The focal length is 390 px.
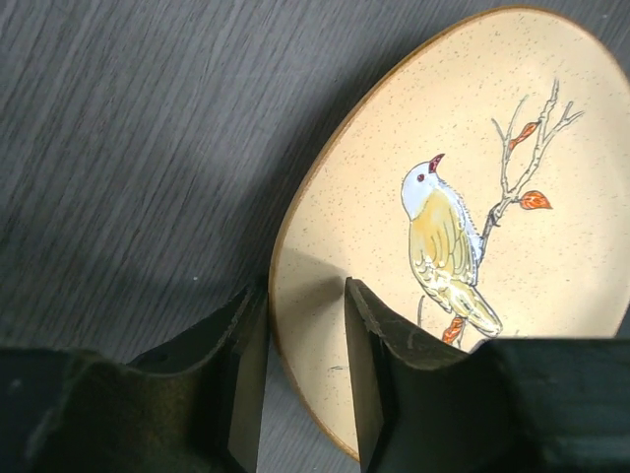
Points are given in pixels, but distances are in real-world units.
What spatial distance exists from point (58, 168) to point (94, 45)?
1.54 inches

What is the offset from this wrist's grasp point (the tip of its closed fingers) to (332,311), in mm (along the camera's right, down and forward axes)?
(10, 10, 2)

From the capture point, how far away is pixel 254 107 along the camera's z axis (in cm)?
13.7

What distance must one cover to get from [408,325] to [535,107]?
0.129m

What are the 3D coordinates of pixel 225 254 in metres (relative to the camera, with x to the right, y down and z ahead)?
(-0.034, 0.006, 0.145)

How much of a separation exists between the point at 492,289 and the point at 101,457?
188 millimetres

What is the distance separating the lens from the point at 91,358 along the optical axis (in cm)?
3.5

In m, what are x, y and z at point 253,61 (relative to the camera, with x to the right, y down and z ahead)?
(-0.022, -0.061, 0.133)

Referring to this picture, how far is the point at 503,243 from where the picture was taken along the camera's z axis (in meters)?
0.186

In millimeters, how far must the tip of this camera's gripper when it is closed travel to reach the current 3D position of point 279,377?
47

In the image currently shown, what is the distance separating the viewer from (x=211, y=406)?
2.52 inches

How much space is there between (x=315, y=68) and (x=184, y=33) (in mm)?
46

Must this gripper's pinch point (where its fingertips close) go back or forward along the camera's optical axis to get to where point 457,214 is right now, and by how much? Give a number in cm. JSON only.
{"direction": "forward", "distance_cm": 2.3}

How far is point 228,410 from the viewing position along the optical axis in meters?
0.076

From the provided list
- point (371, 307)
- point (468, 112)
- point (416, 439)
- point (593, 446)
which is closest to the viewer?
point (593, 446)

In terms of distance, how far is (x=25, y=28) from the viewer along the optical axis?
108mm

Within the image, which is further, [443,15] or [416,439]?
[443,15]

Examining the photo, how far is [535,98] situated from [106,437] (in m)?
0.188

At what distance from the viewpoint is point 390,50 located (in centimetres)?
15.1

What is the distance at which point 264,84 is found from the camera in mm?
136

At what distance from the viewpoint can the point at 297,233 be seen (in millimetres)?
128

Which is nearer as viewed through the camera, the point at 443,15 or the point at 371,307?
the point at 371,307

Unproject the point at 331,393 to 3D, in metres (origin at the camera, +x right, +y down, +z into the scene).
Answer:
(0.006, 0.062, 0.154)

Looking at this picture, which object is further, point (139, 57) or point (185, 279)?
point (185, 279)

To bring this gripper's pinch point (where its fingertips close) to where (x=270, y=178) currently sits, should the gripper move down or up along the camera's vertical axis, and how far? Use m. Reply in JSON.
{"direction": "up", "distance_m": 0.041}

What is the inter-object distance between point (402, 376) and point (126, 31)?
0.410ft

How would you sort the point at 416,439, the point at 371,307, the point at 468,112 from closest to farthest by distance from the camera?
the point at 416,439 → the point at 371,307 → the point at 468,112
